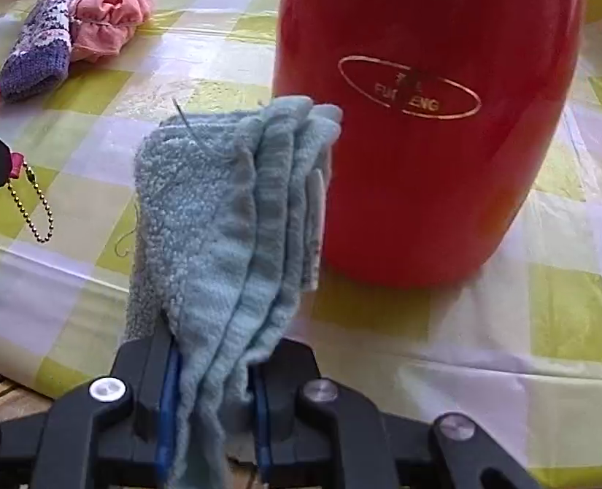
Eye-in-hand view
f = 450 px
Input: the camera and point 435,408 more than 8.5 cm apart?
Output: Yes.
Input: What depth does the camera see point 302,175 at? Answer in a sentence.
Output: The camera is 9.8 cm from point 302,175.
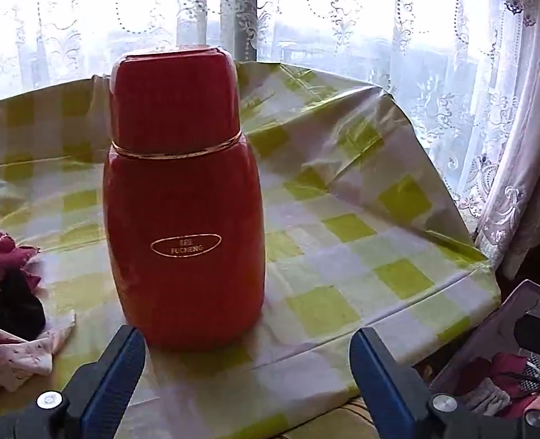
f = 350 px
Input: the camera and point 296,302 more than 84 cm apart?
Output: No.
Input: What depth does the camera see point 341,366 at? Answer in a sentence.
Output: The camera is 27.3 cm from point 341,366.
